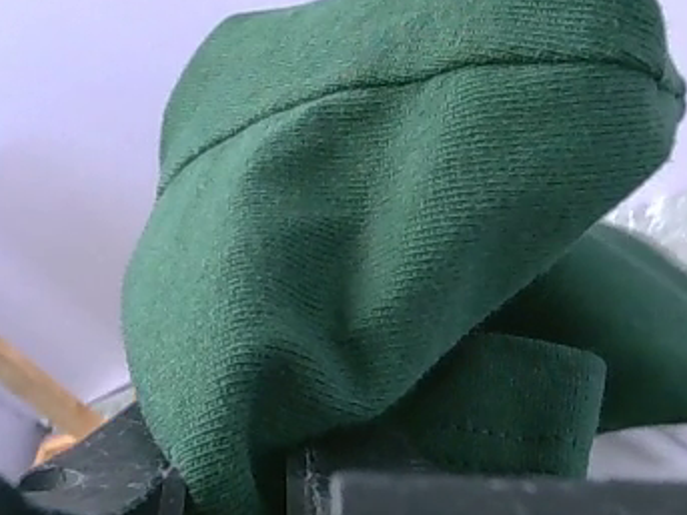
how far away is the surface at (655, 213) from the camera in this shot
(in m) 0.818 metres
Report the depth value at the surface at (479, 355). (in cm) 12.1 centimetres
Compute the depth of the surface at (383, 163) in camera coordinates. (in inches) 3.9 inches
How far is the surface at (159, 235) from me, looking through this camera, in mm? 118 millimetres
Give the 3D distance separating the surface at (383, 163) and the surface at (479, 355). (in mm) 38 millimetres
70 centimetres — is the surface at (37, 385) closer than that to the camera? No
